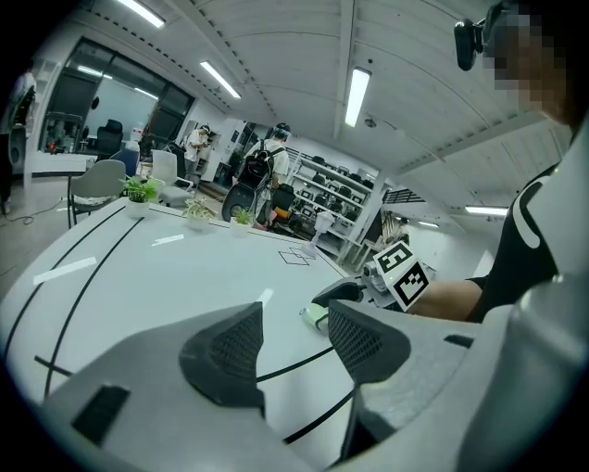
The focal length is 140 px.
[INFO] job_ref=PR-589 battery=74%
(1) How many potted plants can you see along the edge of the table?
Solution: There are three potted plants along the table's edge.
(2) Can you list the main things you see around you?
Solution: I can see a white table with black lines, potted plants, office chairs, storage shelves, ceiling lights, a few people and a device with black-and-white square markers on it.
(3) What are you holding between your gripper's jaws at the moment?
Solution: Nothing, the jaws are empty.
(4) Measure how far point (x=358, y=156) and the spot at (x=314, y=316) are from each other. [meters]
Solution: It comes to 4.13 m.
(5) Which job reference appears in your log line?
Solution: The job reference in the log line is PR-589.
